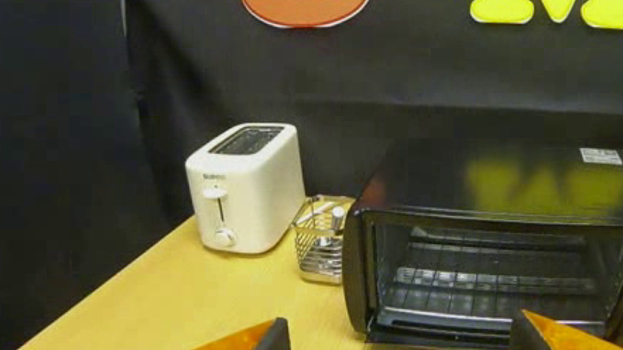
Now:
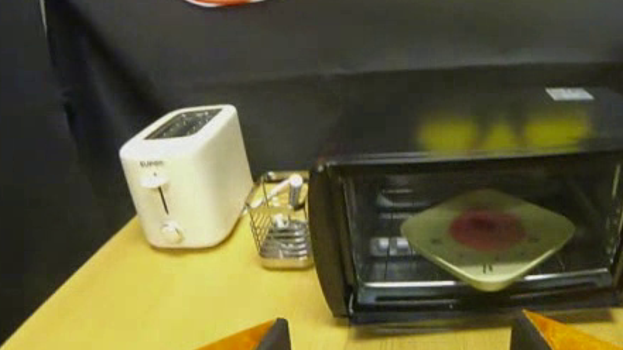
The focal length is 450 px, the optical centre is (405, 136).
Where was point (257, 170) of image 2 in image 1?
[310, 188]
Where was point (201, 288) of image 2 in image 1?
[243, 291]
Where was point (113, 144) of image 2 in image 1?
[180, 149]
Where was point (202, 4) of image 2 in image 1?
[273, 25]
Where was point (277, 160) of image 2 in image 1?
[330, 178]
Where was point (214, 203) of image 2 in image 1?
[265, 216]
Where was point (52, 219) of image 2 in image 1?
[113, 207]
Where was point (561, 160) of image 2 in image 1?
[571, 228]
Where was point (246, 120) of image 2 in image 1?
[305, 140]
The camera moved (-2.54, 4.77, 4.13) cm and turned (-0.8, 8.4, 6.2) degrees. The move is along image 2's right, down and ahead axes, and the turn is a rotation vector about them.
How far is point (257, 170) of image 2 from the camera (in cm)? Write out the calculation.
Match in image 1: (310, 188)
Lens distortion: too large to triangulate
Depth ≈ 75.4 cm
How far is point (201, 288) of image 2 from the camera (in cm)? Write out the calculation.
Match in image 1: (243, 291)
Lens distortion: too large to triangulate
Depth ≈ 42.6 cm
